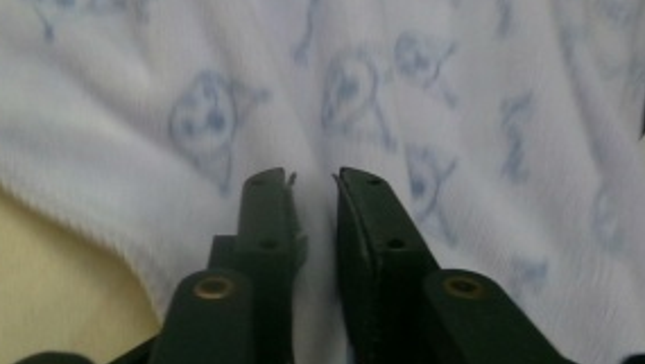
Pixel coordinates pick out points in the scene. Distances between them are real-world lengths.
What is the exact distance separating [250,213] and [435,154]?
8.4cm

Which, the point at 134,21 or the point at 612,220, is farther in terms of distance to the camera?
the point at 612,220

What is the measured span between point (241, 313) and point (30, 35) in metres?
0.087

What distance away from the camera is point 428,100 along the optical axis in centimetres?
16.5

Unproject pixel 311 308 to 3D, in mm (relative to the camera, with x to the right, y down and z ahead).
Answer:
(-3, 25, 98)

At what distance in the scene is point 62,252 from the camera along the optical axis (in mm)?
86

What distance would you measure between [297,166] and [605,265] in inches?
3.56

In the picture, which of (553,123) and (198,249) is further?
(553,123)

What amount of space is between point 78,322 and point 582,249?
0.130 meters

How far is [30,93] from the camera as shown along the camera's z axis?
0.096 metres

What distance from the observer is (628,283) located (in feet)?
0.465

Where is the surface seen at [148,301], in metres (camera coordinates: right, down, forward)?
(-0.033, 0.023, 0.091)

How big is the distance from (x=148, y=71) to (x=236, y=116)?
0.077ft

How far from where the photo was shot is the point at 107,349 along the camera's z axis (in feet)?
0.278

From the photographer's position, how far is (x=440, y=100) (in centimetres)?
16.7

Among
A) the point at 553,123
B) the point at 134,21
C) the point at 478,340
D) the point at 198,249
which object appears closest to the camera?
the point at 478,340

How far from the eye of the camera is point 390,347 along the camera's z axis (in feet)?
0.259

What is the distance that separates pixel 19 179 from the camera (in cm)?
8.5

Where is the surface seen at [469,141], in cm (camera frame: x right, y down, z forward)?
(4.6, -1.3, 16.4)

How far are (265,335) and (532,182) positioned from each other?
0.366 feet

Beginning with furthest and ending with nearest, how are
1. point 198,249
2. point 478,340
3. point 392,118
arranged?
point 392,118
point 198,249
point 478,340

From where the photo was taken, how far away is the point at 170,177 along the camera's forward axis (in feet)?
0.320

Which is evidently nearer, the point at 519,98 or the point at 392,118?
the point at 392,118
